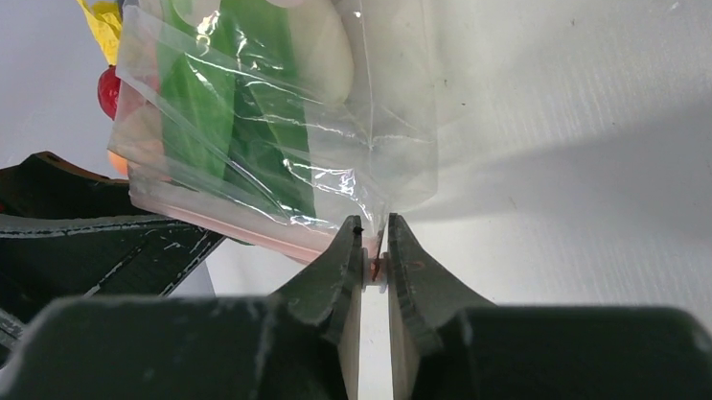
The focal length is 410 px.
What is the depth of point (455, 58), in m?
0.204
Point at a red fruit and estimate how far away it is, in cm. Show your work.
Location: (106, 103)
Edges: (109, 65), (109, 116)
Size in the image = 116 − 65 = 51 px
Actual size ≈ 5.6 cm
Distance from the camera = focal length × actual size / size in the image = 410 × 5.6 / 51 = 45.0 cm
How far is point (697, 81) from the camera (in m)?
0.130
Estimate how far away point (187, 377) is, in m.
0.029
